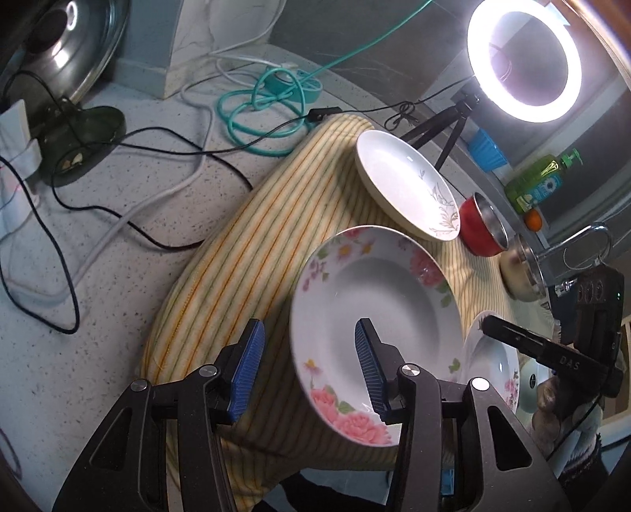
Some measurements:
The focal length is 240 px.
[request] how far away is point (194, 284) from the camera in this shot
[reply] ~15.2 centimetres
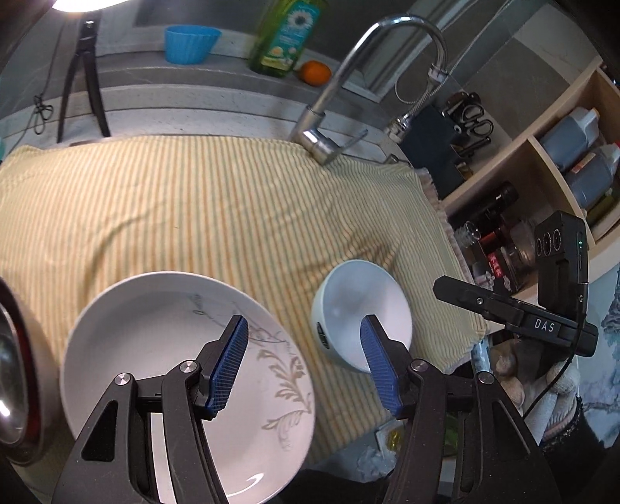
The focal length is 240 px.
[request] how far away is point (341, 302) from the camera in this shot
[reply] ~23.8 centimetres
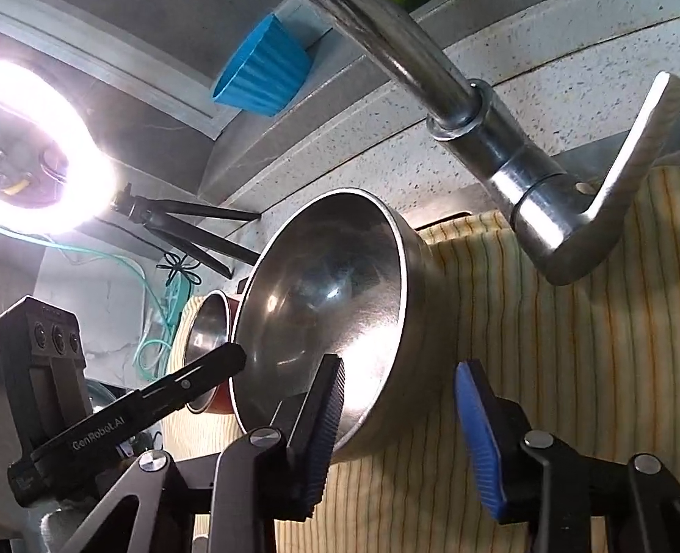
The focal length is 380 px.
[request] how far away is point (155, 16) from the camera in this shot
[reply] ~36.3 centimetres
